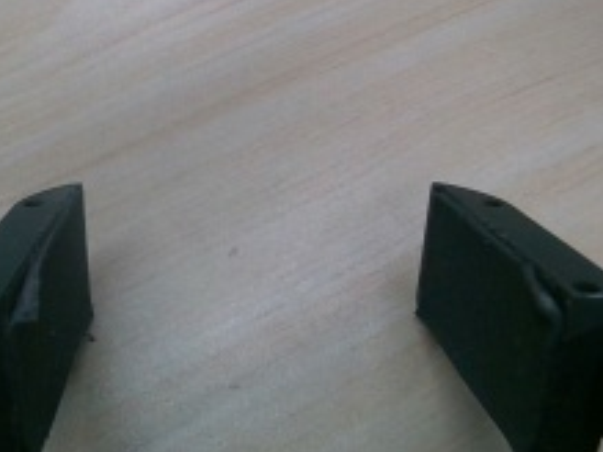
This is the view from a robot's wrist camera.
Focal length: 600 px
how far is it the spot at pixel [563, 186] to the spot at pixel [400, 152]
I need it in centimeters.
about 3.5 centimeters
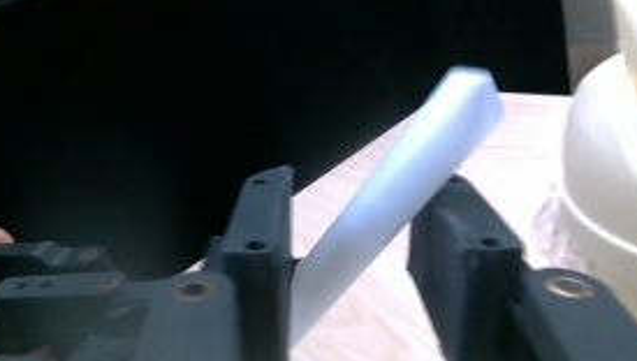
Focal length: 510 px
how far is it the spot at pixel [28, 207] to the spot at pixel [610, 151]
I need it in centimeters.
about 121.0 centimeters
